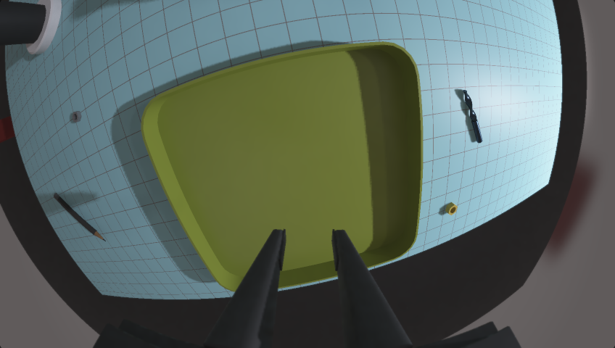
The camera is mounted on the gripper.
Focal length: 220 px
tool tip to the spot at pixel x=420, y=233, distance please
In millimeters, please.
245

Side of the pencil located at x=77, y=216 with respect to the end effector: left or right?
left

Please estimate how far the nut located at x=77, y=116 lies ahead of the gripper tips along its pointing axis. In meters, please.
0.074

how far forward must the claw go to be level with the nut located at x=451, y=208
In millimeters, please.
135

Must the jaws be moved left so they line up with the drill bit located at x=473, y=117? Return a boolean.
False

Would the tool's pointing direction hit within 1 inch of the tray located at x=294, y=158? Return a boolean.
True

